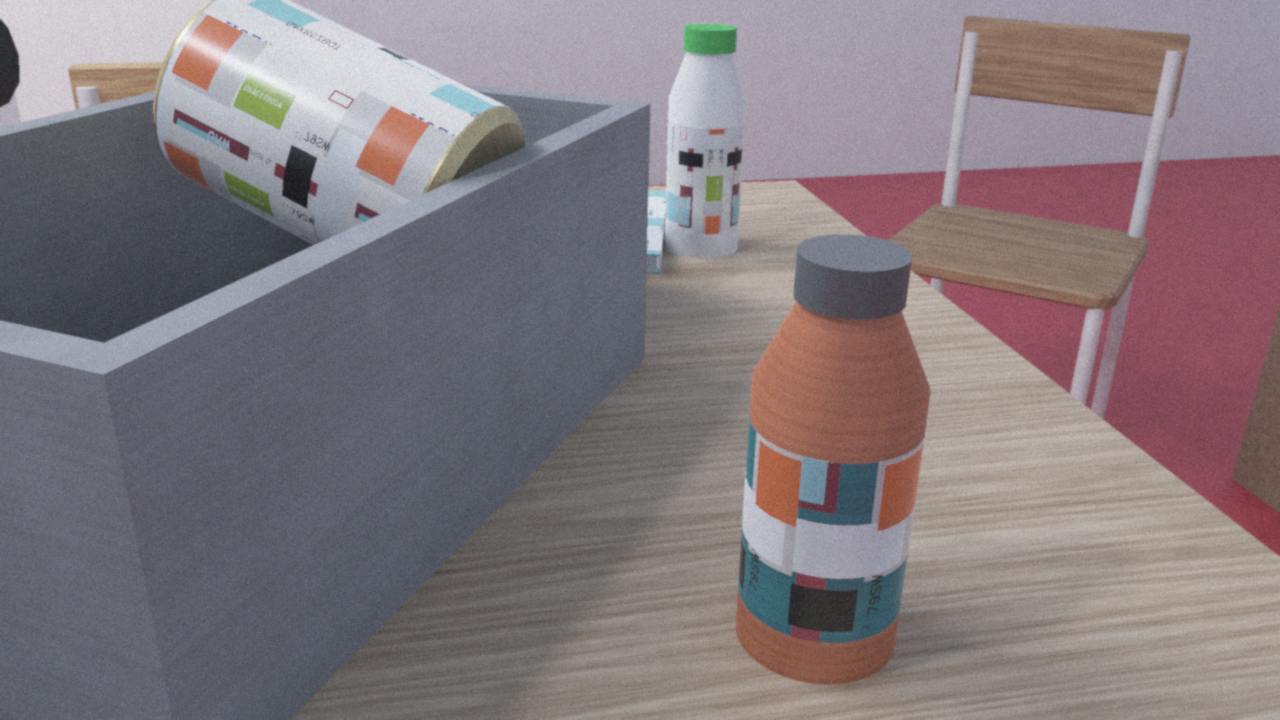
The z-distance from the camera to the bottle at (705, 146) is 0.631 m.
The z-distance from the camera to the can at (315, 118) is 0.359 m.
The z-distance from the camera to the surface at (1278, 64) is 4.655 m.
The z-distance from the camera to the surface at (1, 98) is 0.642 m.
The z-distance from the camera to the surface at (340, 82) is 0.362 m.
The z-distance from the camera to the surface at (21, 482) is 0.245 m.
